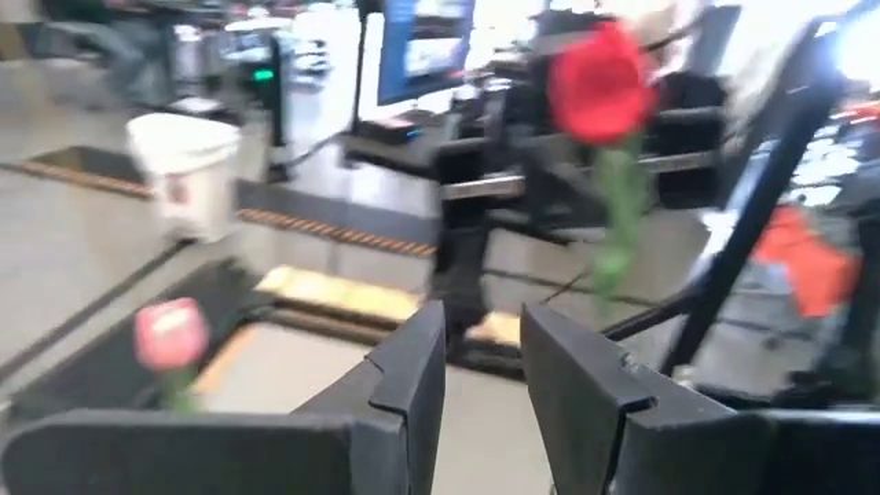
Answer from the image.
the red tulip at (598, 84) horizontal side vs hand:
right
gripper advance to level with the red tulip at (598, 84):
9.7 cm
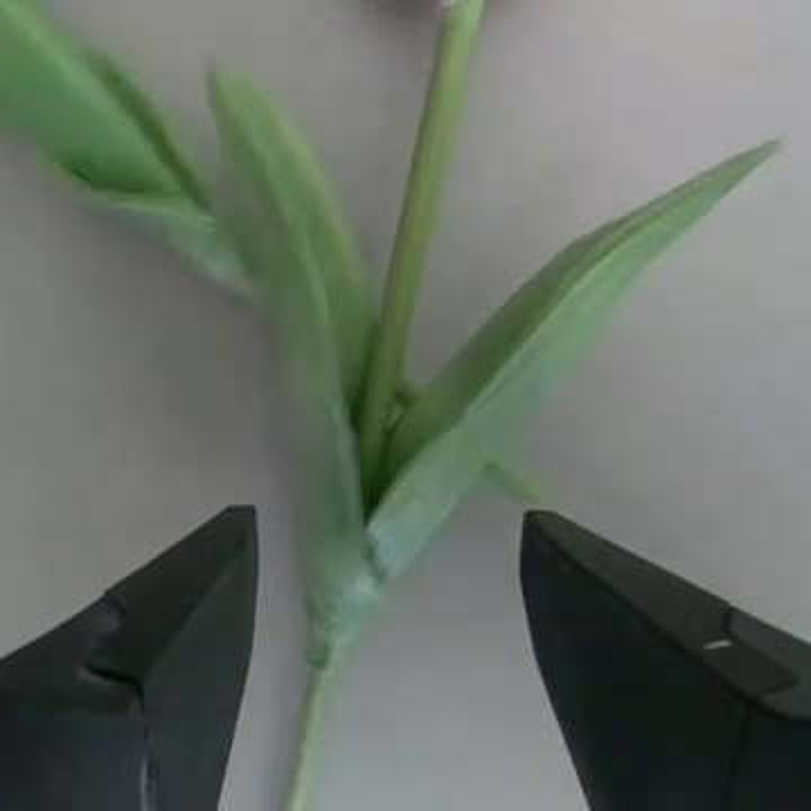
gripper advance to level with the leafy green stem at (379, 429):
0.7 cm
